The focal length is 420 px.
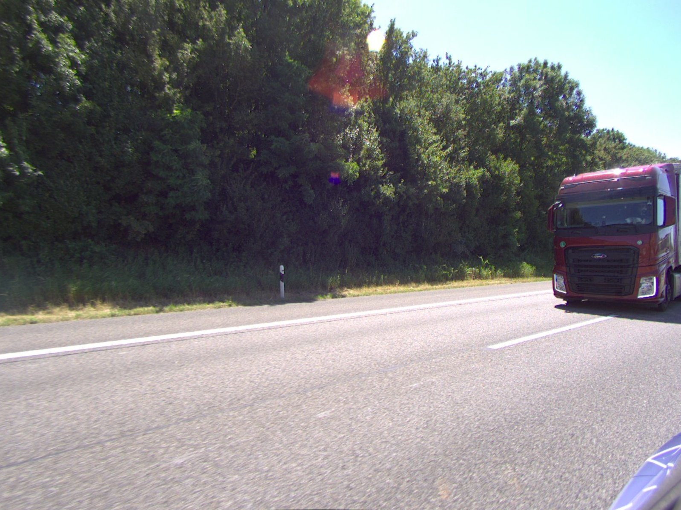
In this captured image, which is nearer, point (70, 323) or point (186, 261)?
point (70, 323)

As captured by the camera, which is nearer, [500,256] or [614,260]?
[614,260]

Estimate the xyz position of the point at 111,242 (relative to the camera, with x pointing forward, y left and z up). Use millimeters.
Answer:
(14033, 7807, 396)

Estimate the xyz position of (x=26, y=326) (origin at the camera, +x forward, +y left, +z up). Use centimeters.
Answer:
(772, 592, -130)

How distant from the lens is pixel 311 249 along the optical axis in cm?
1815

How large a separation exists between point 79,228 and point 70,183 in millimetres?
2292

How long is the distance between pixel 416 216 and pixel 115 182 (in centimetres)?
1476

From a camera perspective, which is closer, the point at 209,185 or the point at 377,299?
the point at 377,299

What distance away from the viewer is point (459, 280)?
20342mm

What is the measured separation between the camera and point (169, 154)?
13593mm

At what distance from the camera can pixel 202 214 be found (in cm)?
1443

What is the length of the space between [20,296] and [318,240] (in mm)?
11134

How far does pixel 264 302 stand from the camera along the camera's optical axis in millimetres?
11636

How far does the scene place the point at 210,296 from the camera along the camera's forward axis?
12839 millimetres

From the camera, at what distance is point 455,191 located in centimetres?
2378

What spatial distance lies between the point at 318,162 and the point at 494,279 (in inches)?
434

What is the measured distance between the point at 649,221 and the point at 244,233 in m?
12.7

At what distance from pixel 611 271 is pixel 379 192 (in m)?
10.5

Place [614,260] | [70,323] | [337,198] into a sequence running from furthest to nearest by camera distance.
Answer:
[337,198], [614,260], [70,323]

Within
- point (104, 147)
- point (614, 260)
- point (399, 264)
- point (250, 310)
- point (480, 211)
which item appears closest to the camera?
point (250, 310)

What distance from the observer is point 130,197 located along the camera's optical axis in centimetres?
1608

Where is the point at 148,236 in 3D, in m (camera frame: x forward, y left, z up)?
(15.13, 7.02, 0.64)

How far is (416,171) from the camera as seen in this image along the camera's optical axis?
22940mm
